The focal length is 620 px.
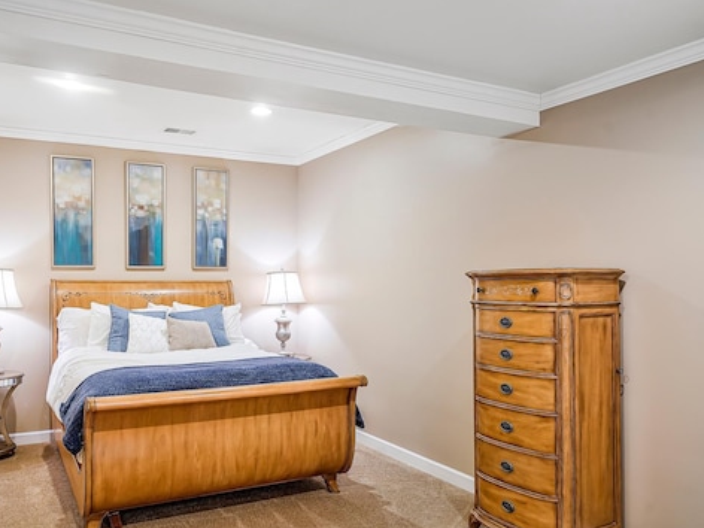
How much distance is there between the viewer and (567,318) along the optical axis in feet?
9.28

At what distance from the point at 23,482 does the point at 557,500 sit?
329 centimetres

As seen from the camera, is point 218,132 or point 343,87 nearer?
point 343,87

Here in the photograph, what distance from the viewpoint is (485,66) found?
310 centimetres

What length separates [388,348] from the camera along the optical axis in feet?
15.6

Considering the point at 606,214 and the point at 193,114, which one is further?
the point at 193,114

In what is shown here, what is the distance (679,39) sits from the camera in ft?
9.11

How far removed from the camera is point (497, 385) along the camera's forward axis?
3092 millimetres

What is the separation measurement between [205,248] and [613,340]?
3814mm

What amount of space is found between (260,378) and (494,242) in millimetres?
1649

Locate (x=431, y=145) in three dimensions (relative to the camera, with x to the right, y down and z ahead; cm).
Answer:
(55, -82, 434)

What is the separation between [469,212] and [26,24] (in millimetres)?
2706

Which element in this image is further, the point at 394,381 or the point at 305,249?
the point at 305,249

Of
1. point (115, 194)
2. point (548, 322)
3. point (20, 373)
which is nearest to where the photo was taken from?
point (548, 322)

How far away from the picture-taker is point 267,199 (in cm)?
604

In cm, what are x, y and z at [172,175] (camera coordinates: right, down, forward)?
(-164, -81, 556)

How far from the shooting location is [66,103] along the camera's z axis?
421 cm

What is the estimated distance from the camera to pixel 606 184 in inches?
127

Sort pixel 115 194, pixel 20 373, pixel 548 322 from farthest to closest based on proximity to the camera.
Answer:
pixel 115 194 > pixel 20 373 > pixel 548 322

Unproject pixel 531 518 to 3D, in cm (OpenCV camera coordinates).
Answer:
(84, 119, 291)

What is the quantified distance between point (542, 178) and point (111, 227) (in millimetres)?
3629

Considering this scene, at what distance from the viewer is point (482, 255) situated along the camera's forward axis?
12.9ft

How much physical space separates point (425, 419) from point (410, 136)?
2033mm
